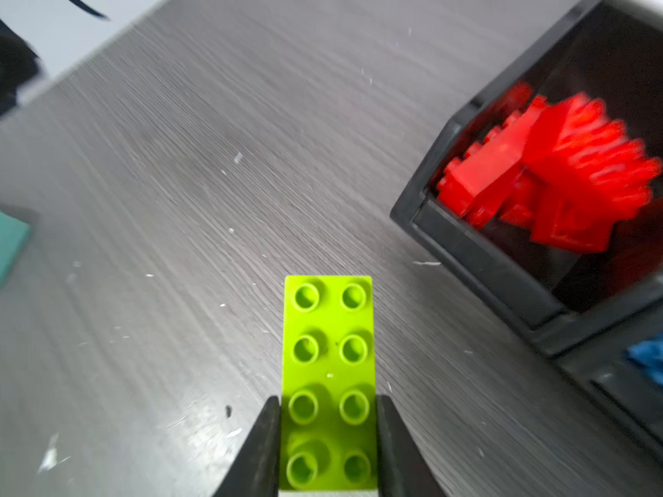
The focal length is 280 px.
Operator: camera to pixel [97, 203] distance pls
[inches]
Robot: 9.9
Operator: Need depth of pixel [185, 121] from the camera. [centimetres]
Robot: 27.5
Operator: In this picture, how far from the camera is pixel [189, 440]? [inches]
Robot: 7.2
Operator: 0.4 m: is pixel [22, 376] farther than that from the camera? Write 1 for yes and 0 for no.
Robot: 0
